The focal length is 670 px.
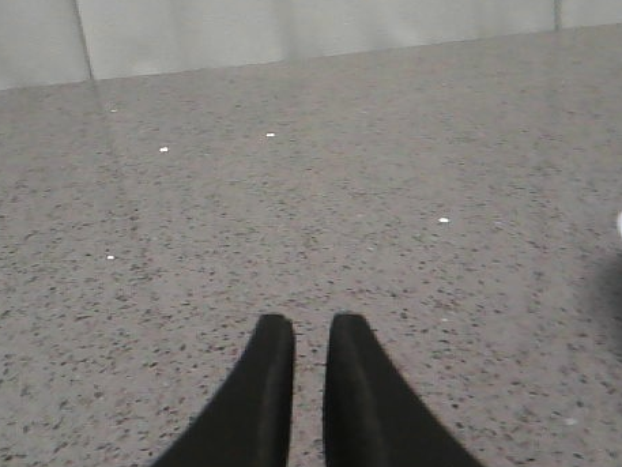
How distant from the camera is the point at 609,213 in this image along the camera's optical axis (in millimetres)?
328

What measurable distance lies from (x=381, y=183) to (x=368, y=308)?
11.5cm

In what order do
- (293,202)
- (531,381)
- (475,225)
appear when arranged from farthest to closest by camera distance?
(293,202)
(475,225)
(531,381)

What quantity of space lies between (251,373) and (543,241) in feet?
0.807

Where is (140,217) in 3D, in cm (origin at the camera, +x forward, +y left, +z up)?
(36.6, 9.3, 0.9)

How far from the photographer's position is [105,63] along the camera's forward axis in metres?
0.593

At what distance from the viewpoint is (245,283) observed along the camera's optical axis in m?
0.302

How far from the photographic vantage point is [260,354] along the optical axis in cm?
9.8

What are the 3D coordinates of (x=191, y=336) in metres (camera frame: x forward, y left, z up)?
(0.272, 0.048, -0.041)

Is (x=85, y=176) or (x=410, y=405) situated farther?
(x=85, y=176)

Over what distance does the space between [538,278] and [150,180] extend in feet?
0.766

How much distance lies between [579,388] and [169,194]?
0.244 meters

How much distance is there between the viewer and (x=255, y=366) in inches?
3.73

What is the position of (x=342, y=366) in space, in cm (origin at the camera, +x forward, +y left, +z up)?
(9.6, -0.4, -1.9)

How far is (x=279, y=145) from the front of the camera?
438 mm

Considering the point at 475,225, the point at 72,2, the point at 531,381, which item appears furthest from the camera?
the point at 72,2

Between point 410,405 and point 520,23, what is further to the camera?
point 520,23

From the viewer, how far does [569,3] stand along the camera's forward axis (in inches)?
23.95

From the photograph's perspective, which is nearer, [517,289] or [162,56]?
[517,289]

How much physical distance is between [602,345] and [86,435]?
0.598ft

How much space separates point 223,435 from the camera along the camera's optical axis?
79 mm

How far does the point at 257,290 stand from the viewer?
29.6 centimetres

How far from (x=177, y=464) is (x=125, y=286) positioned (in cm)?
24.6
